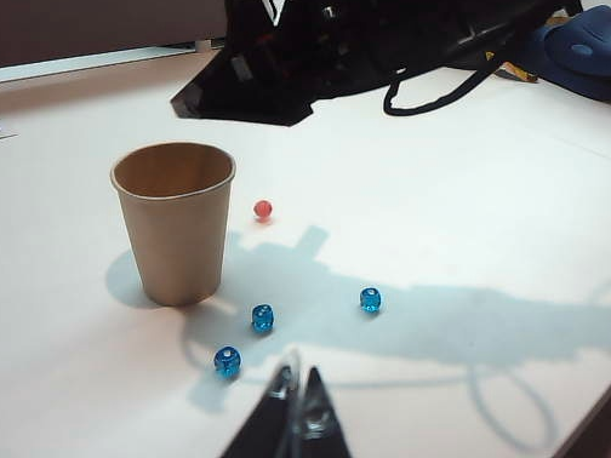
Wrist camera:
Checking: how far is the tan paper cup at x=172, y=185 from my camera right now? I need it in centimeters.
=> About 39.0 cm.
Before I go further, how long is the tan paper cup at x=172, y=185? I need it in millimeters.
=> About 109 mm.
